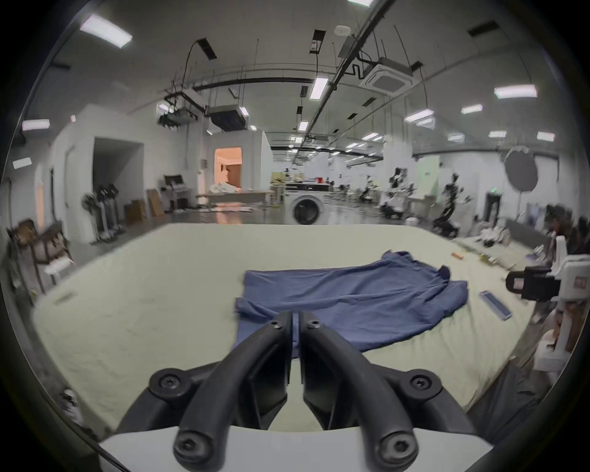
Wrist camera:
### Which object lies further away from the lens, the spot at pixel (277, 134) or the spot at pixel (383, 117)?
The spot at pixel (277, 134)

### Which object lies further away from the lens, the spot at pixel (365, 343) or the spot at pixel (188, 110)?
The spot at pixel (188, 110)

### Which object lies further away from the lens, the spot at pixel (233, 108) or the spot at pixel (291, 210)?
The spot at pixel (233, 108)

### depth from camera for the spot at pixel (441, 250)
73 cm

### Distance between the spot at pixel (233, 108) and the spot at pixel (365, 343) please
649 cm

